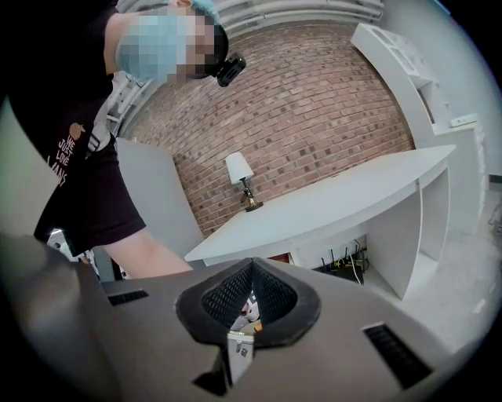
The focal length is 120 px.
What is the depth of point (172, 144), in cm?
99.4
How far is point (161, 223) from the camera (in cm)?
65.8
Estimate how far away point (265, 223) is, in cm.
42.4
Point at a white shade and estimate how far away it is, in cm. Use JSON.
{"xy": [239, 170], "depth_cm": 72.6}
